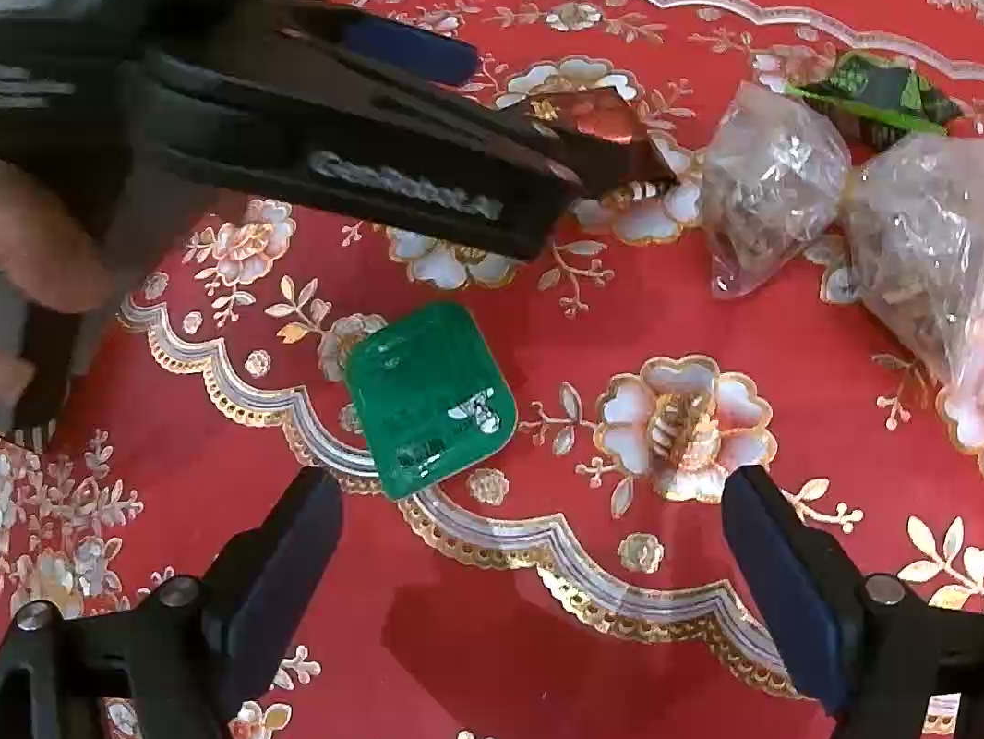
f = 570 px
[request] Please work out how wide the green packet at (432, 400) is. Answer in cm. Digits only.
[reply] 4.3
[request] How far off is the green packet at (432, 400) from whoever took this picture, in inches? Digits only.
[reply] 6.1
